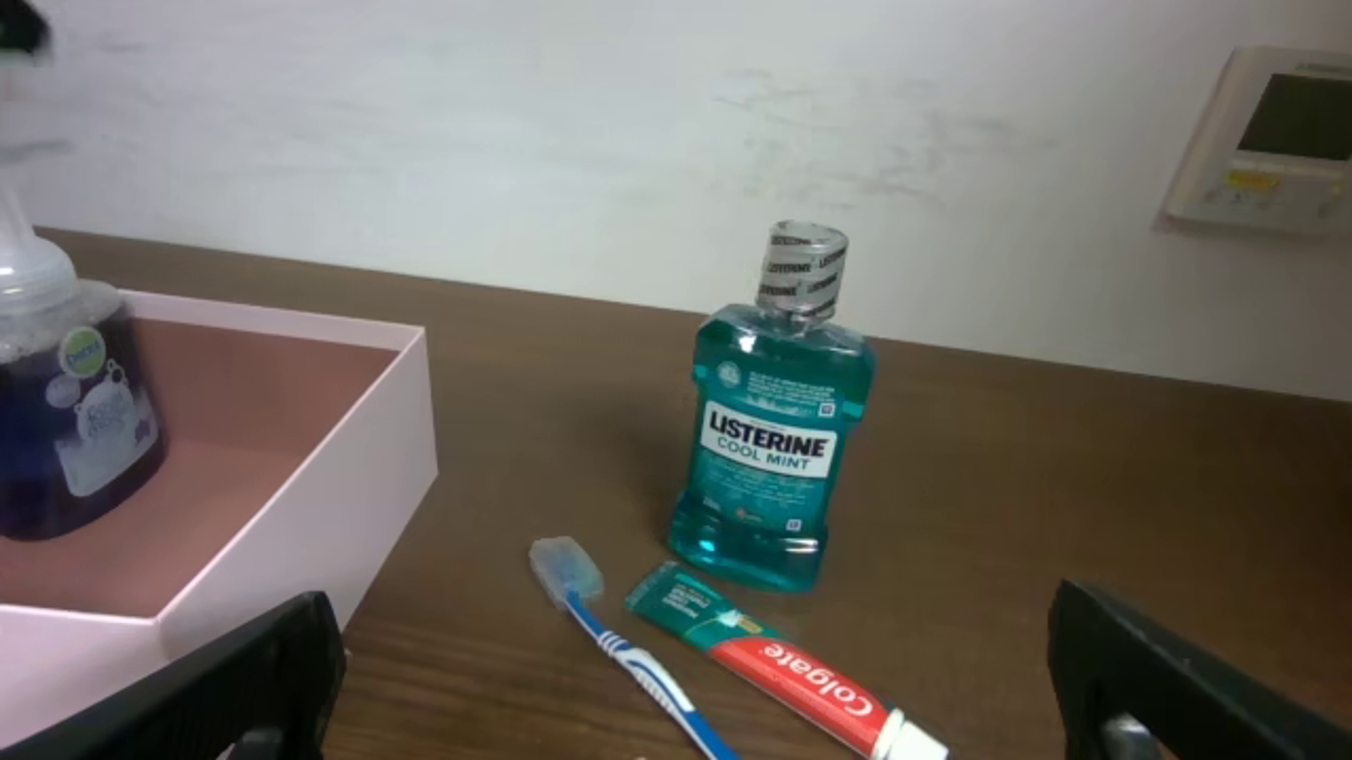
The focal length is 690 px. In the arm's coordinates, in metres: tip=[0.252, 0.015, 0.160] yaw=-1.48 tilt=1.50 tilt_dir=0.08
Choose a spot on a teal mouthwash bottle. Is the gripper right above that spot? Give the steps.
Teal mouthwash bottle: at (782, 362)
Where the gripper would land: below the image
Error right in the image ~ 0.050 m
Error up in the image ~ 0.180 m
Image right, in the arm's axes = (cos(yaw), sin(yaw)) = (cos(-1.48), sin(-1.48)) = (0.091, -0.996)
Image up, in the arm's axes = (-sin(yaw), cos(yaw)) = (0.996, 0.091)
Move = error right * image right + error up * image up = 0.050 * (0.091, -0.996) + 0.180 * (0.996, 0.091) = (0.184, -0.033) m
Target = tip + move = (0.252, 0.015) + (0.184, -0.033) = (0.436, -0.018) m
Distance to move = sqrt(0.184**2 + (-0.033)**2) = 0.187 m
Lined up (within 0.02 m)? 0.187 >= 0.02, so no
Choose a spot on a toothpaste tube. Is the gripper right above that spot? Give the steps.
Toothpaste tube: at (852, 714)
Where the gripper would land: below the image
Error right in the image ~ 0.084 m
Error up in the image ~ 0.101 m
Image right, in the arm's axes = (cos(yaw), sin(yaw)) = (cos(-1.48), sin(-1.48)) = (0.091, -0.996)
Image up, in the arm's axes = (-sin(yaw), cos(yaw)) = (0.996, 0.091)
Move = error right * image right + error up * image up = 0.084 * (0.091, -0.996) + 0.101 * (0.996, 0.091) = (0.108, -0.074) m
Target = tip + move = (0.252, 0.015) + (0.108, -0.074) = (0.360, -0.059) m
Distance to move = sqrt(0.108**2 + (-0.074)**2) = 0.131 m
Lined up (within 0.02 m)? 0.131 >= 0.02, so no
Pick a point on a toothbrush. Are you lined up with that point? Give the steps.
Toothbrush: at (560, 562)
Where the gripper would land: below the image
Error right in the image ~ -0.035 m
Error up in the image ~ 0.173 m
Image right, in the arm's axes = (cos(yaw), sin(yaw)) = (cos(-1.48), sin(-1.48)) = (0.091, -0.996)
Image up, in the arm's axes = (-sin(yaw), cos(yaw)) = (0.996, 0.091)
Move = error right * image right + error up * image up = -0.035 * (0.091, -0.996) + 0.173 * (0.996, 0.091) = (0.169, 0.051) m
Target = tip + move = (0.252, 0.015) + (0.169, 0.051) = (0.421, 0.066) m
Distance to move = sqrt(0.169**2 + 0.051**2) = 0.177 m
Lined up (within 0.02 m)? 0.177 >= 0.02, so no
